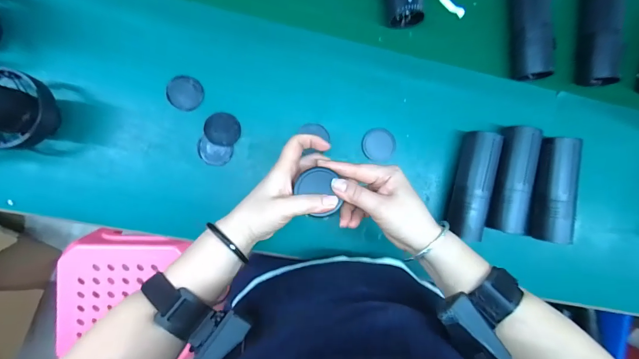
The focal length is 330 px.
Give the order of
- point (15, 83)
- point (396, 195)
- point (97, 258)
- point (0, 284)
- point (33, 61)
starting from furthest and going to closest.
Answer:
1. point (0, 284)
2. point (97, 258)
3. point (33, 61)
4. point (15, 83)
5. point (396, 195)

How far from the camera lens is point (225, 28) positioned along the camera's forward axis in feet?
1.71

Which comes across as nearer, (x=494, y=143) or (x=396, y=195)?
(x=396, y=195)

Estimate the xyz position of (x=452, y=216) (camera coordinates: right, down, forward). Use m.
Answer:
(0.206, 0.057, 0.498)

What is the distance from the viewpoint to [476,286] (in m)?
0.30

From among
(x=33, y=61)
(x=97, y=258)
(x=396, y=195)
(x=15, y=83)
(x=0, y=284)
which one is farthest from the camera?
(x=0, y=284)

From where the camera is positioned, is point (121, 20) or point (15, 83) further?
point (121, 20)

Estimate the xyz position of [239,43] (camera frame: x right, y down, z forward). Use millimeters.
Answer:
(-125, -214, 526)

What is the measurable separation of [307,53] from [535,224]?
1.531 ft

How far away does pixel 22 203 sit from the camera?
0.49 metres

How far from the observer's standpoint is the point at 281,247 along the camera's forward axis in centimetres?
52.9

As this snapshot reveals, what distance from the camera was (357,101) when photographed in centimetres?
54.5

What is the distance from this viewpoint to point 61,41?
49.5 cm

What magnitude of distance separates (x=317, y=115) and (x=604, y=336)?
1144mm

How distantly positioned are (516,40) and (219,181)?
1.682ft

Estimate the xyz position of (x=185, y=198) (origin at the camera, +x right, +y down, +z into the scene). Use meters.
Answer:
(-0.198, 0.029, 0.498)

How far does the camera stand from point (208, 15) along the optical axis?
51.2cm

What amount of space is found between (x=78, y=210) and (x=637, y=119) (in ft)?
3.00

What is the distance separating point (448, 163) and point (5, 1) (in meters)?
0.68

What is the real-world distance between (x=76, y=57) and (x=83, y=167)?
16.1 cm

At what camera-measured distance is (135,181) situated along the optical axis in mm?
493

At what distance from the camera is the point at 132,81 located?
0.50 meters
